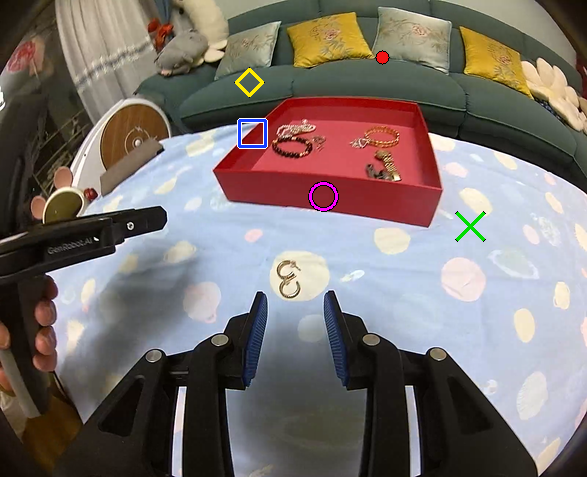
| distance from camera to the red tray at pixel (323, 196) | 0.218m |
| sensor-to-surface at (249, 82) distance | 0.876m |
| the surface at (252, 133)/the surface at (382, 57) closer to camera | The surface at (252, 133) |
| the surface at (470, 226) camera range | 0.185m |
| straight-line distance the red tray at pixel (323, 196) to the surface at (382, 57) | 1.160m |
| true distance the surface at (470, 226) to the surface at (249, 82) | 1.080m |
